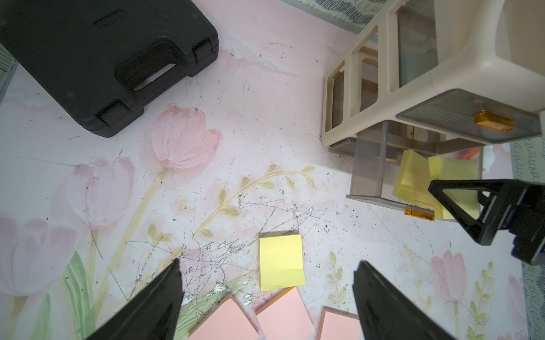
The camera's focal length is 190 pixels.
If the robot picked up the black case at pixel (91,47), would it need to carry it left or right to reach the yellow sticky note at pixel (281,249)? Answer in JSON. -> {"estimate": "right"}
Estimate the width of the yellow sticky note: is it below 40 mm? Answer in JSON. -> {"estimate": false}
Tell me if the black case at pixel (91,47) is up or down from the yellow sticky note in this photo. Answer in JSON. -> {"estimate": "up"}
